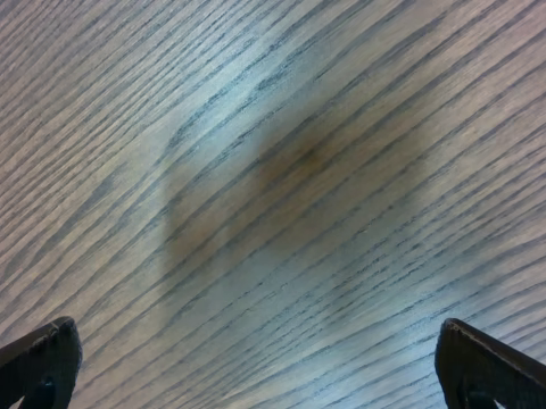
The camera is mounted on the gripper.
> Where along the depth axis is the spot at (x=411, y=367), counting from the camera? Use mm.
174
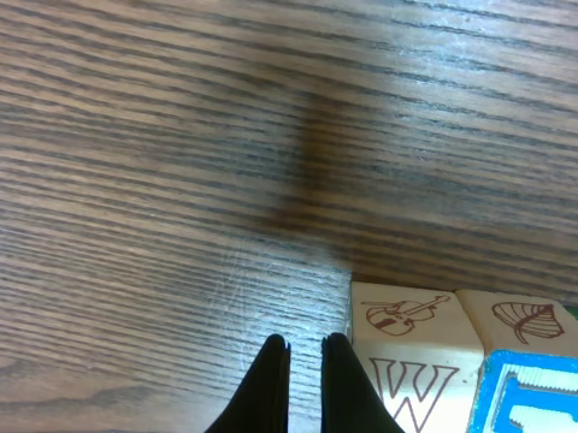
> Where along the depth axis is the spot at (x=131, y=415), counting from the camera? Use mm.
144
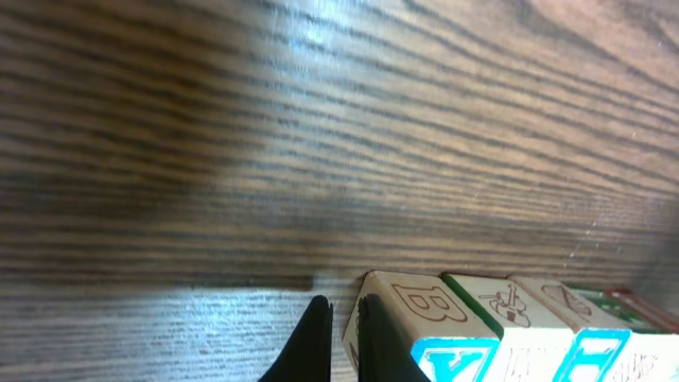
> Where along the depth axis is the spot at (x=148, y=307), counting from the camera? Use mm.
90
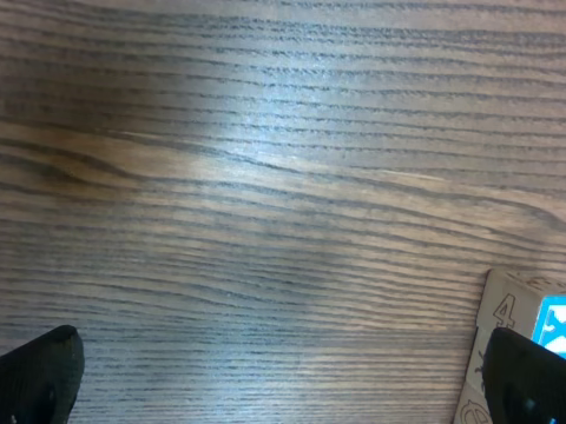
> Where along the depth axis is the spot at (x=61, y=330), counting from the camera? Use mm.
88
